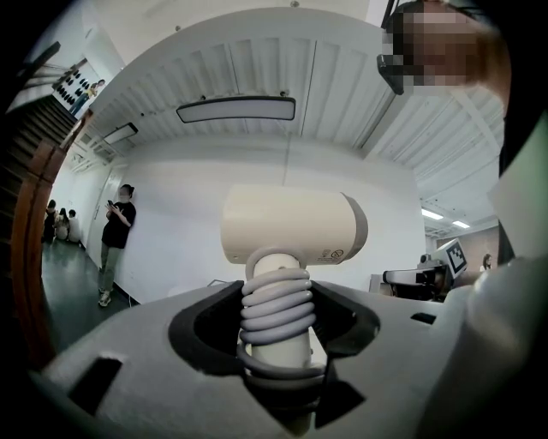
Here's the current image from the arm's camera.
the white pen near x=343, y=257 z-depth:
Can't see any white pen.
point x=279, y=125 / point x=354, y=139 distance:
0.99 m.
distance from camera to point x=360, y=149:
1.50 m.
